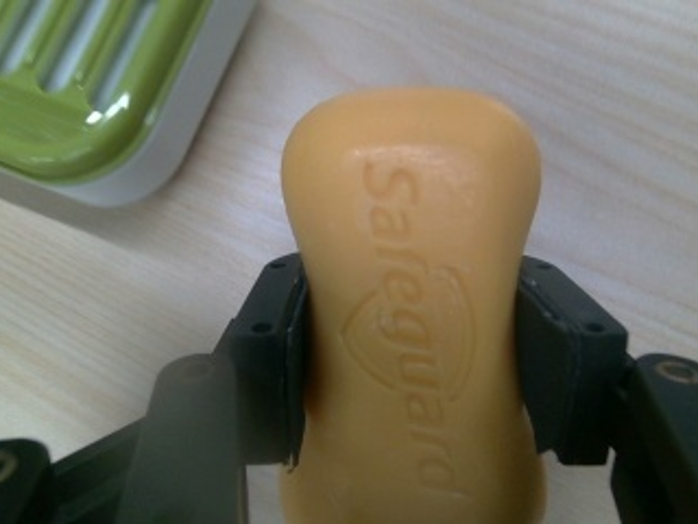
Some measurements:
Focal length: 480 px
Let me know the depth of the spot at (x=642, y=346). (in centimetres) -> 12.5 cm
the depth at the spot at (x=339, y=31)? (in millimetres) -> 146 mm
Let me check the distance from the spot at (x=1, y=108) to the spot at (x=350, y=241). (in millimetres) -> 127 mm
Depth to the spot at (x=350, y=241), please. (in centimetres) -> 7.7 cm
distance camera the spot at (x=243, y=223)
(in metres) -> 0.140 m
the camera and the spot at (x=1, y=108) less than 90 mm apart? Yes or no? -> no
